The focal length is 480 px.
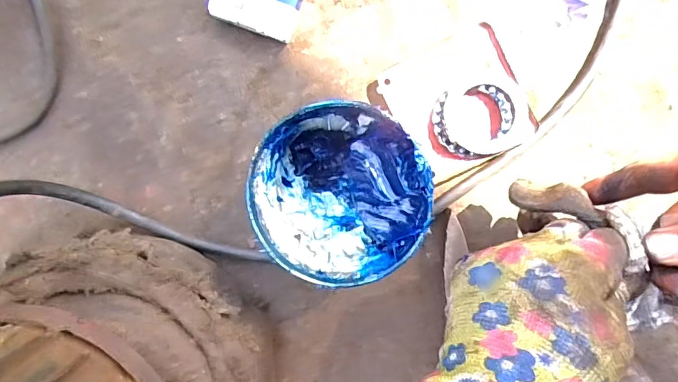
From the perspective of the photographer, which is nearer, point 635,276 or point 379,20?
point 635,276

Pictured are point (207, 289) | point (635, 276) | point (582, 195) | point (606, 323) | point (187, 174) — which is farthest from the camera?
point (187, 174)

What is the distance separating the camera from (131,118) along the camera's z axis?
41.5 centimetres

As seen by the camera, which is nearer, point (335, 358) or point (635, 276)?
point (635, 276)

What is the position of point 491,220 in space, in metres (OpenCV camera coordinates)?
(0.130, 0.025, 0.412)

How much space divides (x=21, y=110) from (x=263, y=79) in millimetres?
210

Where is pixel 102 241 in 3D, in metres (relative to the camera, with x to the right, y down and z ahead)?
(-0.176, 0.038, 0.360)

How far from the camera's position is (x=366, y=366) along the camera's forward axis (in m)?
0.432

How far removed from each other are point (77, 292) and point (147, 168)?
11.8cm

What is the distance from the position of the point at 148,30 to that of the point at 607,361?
0.400 m

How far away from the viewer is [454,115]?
0.392 m

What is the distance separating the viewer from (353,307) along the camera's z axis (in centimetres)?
42.6

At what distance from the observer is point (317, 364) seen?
439 mm

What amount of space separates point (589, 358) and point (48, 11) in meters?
0.456

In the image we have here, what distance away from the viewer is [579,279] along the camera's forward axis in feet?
0.792

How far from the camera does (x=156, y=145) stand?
0.419 m

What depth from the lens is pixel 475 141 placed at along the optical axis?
1.284ft

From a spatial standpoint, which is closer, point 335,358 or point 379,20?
point 379,20

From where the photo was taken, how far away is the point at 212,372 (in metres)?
0.370

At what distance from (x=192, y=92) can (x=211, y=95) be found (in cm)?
1.7

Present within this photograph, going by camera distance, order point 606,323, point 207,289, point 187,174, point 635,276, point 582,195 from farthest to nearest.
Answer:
1. point 187,174
2. point 207,289
3. point 582,195
4. point 635,276
5. point 606,323

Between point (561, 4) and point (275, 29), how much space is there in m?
0.221

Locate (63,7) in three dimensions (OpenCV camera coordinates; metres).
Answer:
(-0.227, -0.151, 0.400)
